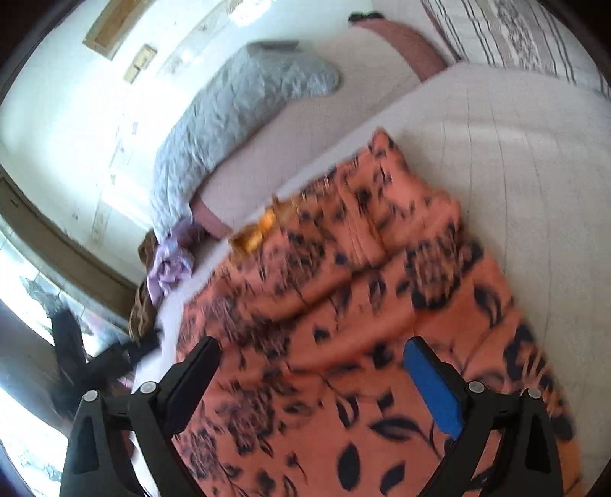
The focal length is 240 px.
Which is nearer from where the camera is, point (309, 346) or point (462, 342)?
point (462, 342)

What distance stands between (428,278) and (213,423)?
24.2 centimetres

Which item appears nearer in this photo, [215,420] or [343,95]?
[215,420]

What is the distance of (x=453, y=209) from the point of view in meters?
0.14

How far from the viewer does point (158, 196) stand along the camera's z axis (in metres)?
0.52

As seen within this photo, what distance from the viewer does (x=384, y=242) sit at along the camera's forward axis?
7.64 inches

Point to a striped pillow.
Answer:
(535, 34)

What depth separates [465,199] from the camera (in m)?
0.17

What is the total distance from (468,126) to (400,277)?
23.6 centimetres

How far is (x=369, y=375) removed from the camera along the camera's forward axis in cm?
14.3

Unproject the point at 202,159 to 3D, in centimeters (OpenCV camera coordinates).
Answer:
(-23.8, -24.2, 44.6)

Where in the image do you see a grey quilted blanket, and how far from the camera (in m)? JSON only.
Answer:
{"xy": [228, 122], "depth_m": 0.390}

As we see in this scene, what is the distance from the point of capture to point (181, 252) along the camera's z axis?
61.2 cm

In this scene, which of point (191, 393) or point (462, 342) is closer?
point (191, 393)

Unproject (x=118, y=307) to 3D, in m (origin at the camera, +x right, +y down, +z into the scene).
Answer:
(-1.036, 0.218, 0.956)

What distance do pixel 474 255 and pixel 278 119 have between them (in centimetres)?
45.4

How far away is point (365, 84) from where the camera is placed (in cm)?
35.6

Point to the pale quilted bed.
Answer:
[515, 161]

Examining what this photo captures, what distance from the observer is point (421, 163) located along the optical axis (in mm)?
233

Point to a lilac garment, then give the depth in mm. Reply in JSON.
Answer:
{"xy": [172, 263], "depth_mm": 609}

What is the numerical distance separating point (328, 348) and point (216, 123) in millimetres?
469
